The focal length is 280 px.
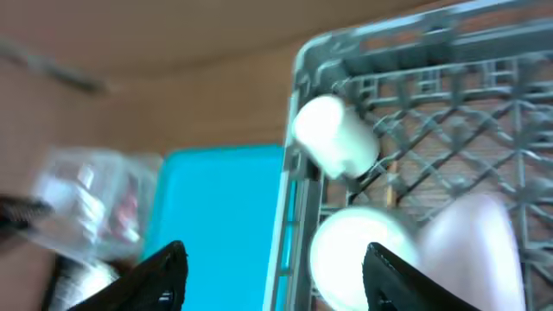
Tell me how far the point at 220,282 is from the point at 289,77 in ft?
1.130

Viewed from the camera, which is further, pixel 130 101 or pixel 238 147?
pixel 130 101

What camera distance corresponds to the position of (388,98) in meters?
0.358

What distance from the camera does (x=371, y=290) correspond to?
8.7cm

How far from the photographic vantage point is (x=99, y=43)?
60.4 cm

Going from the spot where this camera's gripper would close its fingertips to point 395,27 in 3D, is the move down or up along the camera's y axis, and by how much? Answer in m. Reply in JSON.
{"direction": "up", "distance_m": 0.166}

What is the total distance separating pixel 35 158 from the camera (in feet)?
2.797

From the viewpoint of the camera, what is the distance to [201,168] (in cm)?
51.2

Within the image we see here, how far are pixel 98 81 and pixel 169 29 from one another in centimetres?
44.6

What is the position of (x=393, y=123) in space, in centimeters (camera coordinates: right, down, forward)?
(15.0, -3.9, 35.2)

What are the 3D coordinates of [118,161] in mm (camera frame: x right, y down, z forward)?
(-267, 13, 479)

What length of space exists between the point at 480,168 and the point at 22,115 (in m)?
1.118

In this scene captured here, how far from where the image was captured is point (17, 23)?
59.1cm

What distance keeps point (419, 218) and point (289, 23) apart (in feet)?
1.130

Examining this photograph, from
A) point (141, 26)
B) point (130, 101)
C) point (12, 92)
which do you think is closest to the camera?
point (141, 26)

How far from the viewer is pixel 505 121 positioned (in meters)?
0.292

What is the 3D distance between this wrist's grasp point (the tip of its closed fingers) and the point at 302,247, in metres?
0.241

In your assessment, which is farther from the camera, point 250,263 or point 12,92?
point 12,92

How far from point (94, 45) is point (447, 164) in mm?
712

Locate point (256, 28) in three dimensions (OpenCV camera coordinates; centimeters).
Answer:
(-3.0, -21.3, 47.2)

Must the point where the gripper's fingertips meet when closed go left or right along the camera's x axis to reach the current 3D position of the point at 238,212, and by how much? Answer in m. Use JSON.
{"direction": "left", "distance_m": 0.057}

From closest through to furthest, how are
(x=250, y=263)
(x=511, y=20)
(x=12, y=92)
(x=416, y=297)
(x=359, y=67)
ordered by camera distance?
1. (x=416, y=297)
2. (x=511, y=20)
3. (x=359, y=67)
4. (x=250, y=263)
5. (x=12, y=92)

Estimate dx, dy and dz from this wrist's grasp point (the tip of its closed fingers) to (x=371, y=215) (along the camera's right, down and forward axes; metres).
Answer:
(0.088, 0.021, 0.159)

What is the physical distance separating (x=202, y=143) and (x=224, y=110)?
76 mm

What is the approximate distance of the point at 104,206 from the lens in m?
0.533

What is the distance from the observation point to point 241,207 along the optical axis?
0.442m

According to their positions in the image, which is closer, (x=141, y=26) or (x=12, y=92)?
(x=141, y=26)
